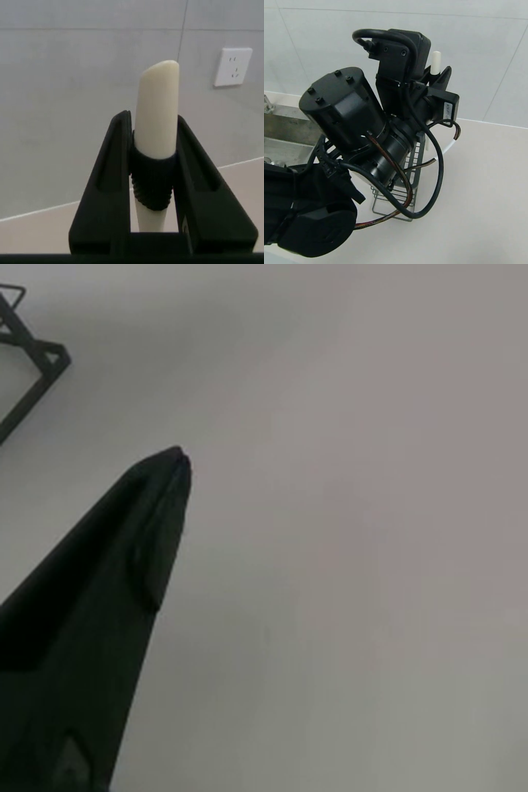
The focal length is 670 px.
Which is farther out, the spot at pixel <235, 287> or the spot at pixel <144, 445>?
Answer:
The spot at pixel <235, 287>.
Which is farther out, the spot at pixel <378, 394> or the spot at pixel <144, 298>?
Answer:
The spot at pixel <144, 298>.
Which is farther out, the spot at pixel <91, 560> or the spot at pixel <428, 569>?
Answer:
The spot at pixel <428, 569>.
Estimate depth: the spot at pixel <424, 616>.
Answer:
Approx. 362 mm.
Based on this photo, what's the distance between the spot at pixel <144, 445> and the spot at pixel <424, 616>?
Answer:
Approx. 217 mm.
